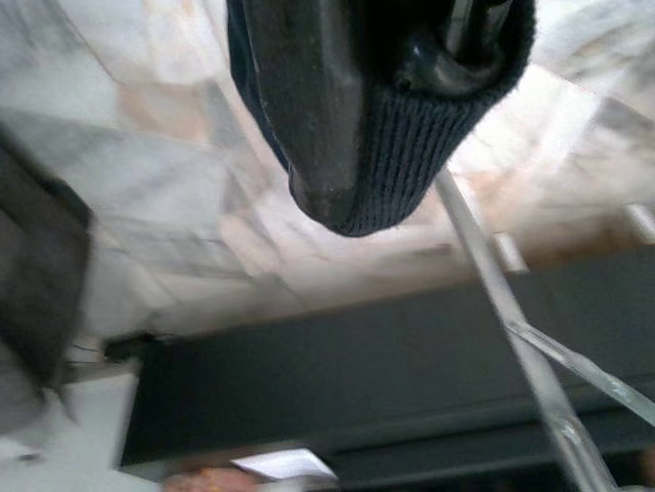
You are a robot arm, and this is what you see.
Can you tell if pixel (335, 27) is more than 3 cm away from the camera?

yes

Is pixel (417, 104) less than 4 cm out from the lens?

no

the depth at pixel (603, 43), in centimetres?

84.8 cm

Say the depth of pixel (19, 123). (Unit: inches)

34.5 in

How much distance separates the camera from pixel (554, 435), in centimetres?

28.7 cm

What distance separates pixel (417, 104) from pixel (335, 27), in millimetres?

18 mm

